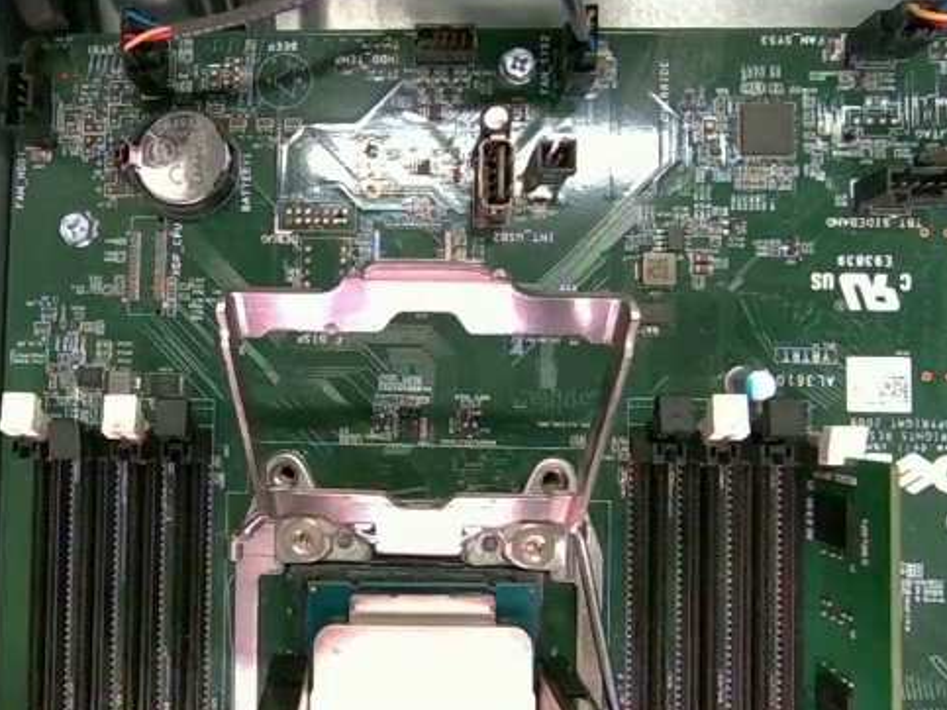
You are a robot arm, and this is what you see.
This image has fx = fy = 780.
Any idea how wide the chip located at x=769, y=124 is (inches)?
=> Something like 0.5in.
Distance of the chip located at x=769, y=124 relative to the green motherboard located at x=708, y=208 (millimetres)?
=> Just about 22mm.
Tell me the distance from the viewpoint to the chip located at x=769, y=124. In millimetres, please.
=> About 162mm.
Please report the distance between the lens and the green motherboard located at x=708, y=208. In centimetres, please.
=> The camera is 16.3cm from the green motherboard located at x=708, y=208.
